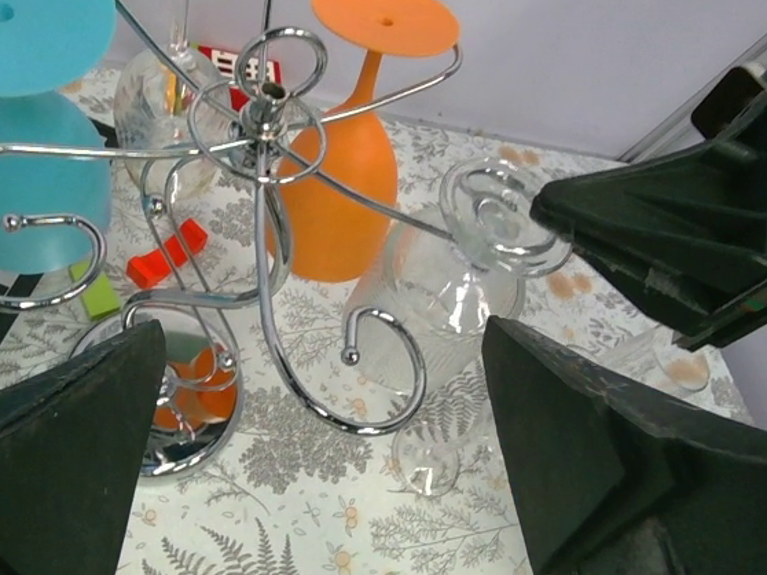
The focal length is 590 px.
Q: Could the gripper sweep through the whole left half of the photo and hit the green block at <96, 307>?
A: yes
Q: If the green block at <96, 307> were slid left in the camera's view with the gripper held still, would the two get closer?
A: no
